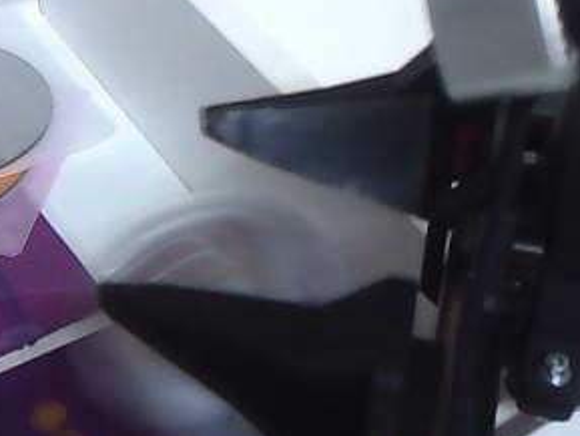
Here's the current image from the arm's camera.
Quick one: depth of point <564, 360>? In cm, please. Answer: About 20.1 centimetres.
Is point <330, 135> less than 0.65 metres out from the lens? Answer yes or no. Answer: Yes.
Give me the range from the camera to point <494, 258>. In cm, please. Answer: I'd say 20.0 centimetres.
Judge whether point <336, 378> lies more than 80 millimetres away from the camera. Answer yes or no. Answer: Yes.
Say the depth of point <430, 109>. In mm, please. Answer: Depth: 250 millimetres.
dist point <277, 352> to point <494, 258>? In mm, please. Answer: I get 53 millimetres.
